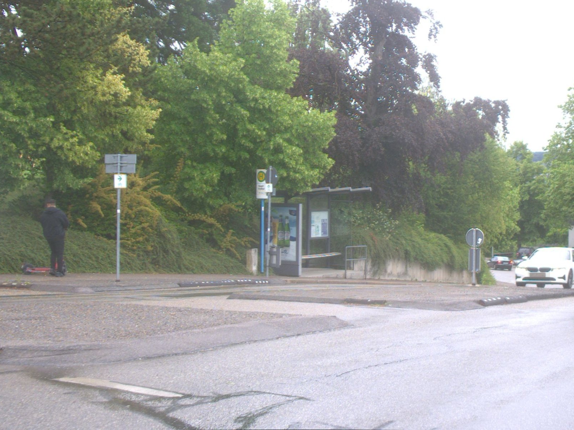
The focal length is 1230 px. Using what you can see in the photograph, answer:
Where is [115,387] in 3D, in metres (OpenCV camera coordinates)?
(-1.37, 1.38, 9.85)

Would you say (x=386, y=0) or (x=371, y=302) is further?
(x=386, y=0)

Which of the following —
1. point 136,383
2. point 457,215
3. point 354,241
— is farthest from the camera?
point 457,215

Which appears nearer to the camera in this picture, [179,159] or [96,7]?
[96,7]

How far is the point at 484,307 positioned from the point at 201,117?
18684mm

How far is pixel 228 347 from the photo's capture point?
1287 centimetres

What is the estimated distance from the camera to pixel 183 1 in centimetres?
4464

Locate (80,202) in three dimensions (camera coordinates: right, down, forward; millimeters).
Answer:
(-5583, -340, 33174)

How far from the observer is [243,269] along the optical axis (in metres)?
37.0

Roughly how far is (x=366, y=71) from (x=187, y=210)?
11.2 metres

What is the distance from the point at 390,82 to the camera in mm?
47255

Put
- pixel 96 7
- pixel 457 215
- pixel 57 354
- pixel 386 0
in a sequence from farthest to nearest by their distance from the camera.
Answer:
pixel 457 215, pixel 386 0, pixel 96 7, pixel 57 354

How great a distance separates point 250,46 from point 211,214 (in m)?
5.63

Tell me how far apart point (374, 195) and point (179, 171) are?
11242mm

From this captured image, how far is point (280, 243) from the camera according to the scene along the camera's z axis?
39.9 m

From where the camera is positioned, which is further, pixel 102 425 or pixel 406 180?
pixel 406 180

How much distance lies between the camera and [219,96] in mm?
36582

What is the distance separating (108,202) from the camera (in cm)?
3303

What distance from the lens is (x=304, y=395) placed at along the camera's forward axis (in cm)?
969

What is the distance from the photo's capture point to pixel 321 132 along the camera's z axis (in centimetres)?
3801

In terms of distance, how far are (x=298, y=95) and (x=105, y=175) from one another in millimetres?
9127

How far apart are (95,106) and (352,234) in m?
14.8

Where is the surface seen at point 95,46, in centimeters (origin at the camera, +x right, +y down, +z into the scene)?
(-475, -414, 3045)
